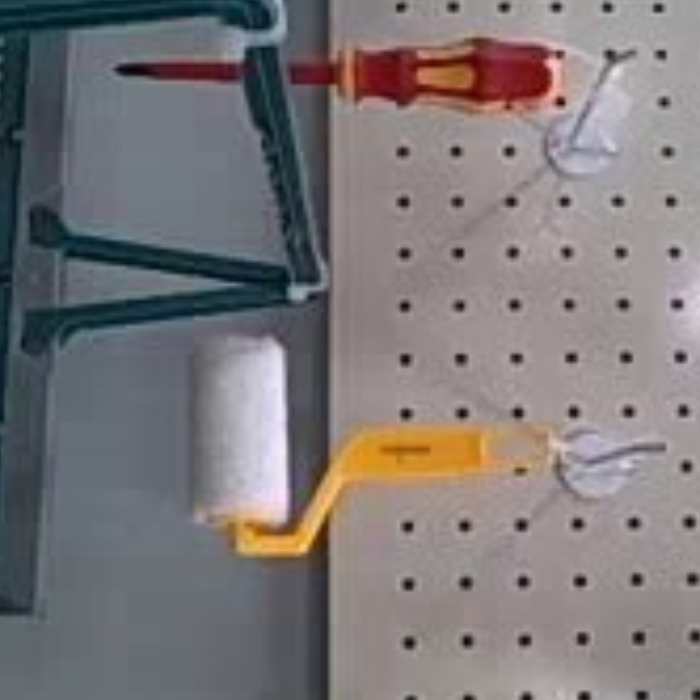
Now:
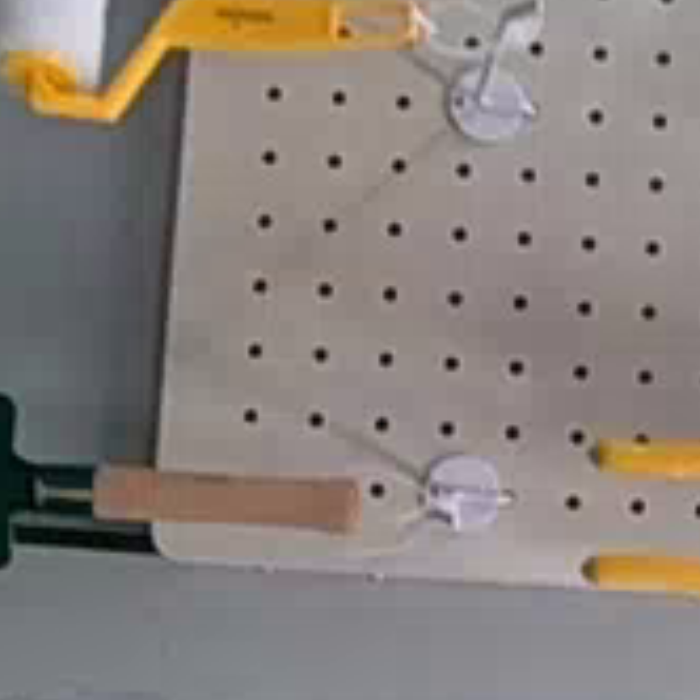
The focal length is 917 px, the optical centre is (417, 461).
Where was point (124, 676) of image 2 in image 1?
out of view
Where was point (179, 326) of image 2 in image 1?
[340, 685]
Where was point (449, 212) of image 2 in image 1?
[569, 562]
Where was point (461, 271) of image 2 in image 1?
[585, 614]
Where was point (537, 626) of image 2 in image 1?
out of view
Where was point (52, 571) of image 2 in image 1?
out of view
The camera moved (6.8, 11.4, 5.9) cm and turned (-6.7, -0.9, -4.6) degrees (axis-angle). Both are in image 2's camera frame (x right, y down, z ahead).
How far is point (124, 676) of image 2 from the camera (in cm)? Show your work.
In image 1: out of view, so can't triangulate
Estimated depth ≈ 43.0 cm
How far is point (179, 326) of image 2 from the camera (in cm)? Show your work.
In image 1: (340, 685)
Lens distortion: small
With the camera's turn undone = (340, 685) rotated by (6.7, 0.9, 4.6) degrees = (343, 568)
Shift in y = 568 − 326 = 242 px
Pixels from centre = 568 − 461 = 107 px
Depth = (focal length × move down − pixels from centre × move ahead) ÷ shift = (917 × 11.4 − 107 × 5.9) ÷ 242 = (10453.8 − 631.3) ÷ 242 = 9822.5 ÷ 242 = 40.6 cm
